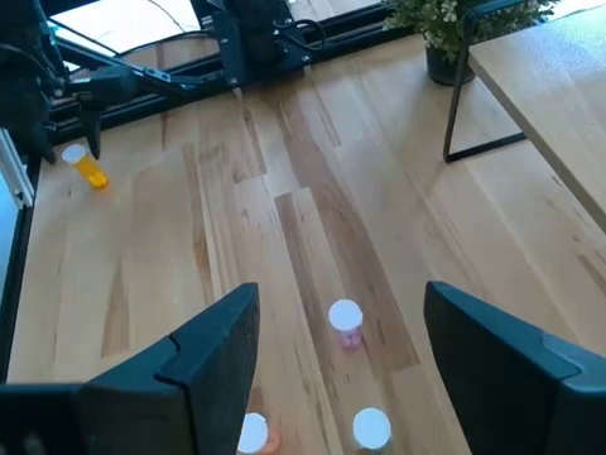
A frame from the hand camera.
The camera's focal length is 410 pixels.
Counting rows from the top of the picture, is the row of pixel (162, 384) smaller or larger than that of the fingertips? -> larger
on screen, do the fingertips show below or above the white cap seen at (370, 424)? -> above
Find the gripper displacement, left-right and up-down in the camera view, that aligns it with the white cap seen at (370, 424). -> right by 3.2 centimetres and down by 17.5 centimetres
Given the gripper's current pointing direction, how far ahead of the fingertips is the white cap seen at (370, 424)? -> 12.6 centimetres
